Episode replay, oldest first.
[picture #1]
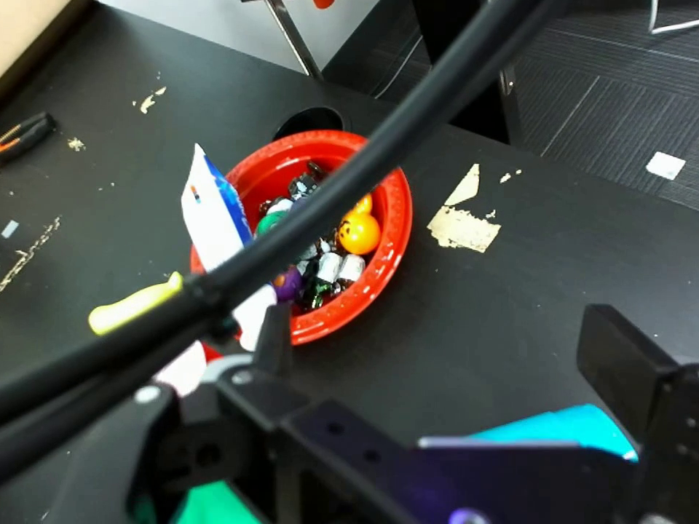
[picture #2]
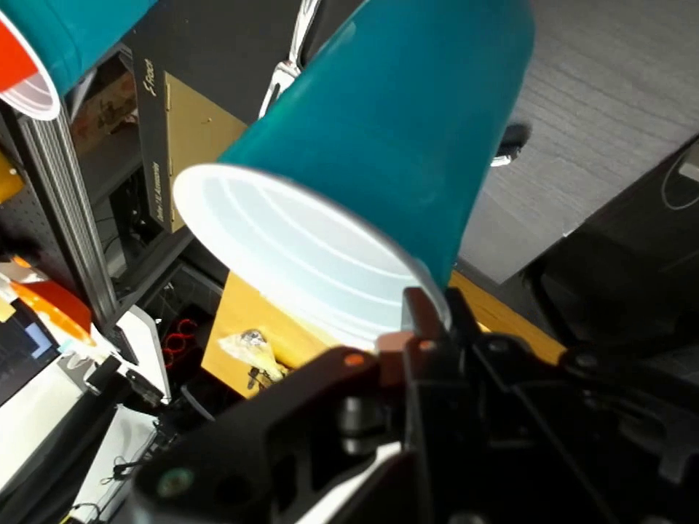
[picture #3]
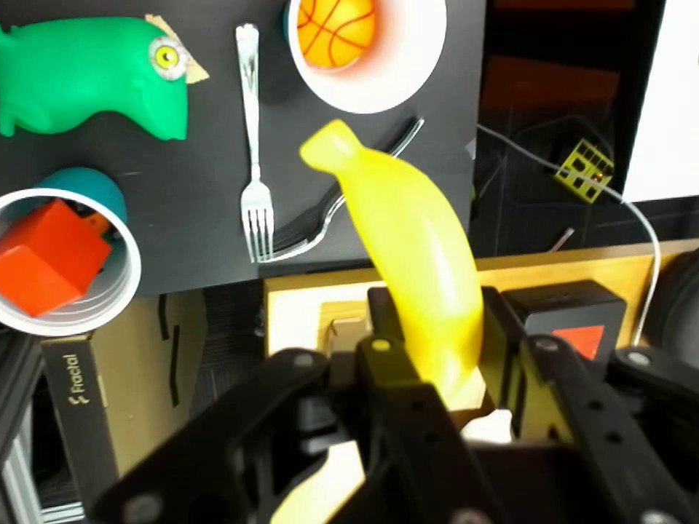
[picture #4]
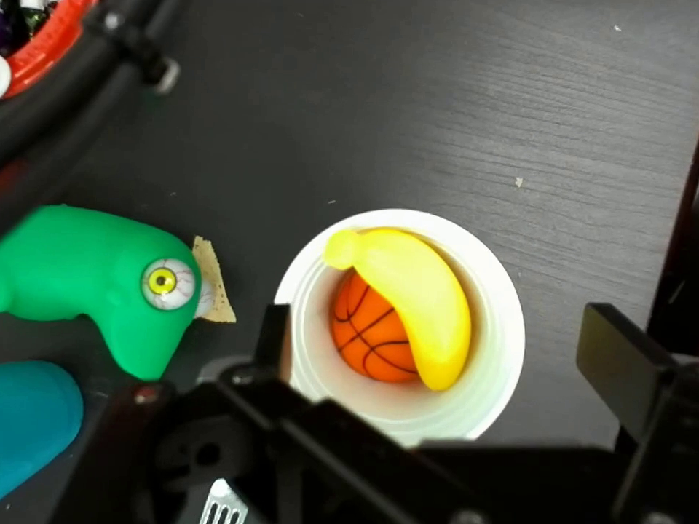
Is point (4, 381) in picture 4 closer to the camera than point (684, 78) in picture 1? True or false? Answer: true
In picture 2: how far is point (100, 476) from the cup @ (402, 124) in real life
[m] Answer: 3.589 m
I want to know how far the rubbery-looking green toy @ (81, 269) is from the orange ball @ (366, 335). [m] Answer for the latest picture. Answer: 0.152 m
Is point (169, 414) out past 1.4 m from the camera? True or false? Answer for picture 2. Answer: true
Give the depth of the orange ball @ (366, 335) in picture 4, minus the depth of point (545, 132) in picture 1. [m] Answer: -1.052 m
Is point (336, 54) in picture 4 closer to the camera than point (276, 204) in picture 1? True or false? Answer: true
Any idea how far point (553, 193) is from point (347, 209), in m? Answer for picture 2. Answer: 0.231 m
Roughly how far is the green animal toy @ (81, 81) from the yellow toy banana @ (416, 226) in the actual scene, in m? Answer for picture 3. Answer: 0.282 m
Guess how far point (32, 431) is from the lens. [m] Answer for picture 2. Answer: 3.189 m
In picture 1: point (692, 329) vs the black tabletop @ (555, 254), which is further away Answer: the black tabletop @ (555, 254)
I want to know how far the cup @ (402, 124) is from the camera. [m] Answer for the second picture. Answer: 0.156 m
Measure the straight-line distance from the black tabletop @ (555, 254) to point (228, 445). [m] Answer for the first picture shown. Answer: 0.299 m
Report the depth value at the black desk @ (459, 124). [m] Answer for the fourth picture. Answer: 0.322 m
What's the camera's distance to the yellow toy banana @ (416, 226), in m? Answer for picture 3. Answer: 0.152 m
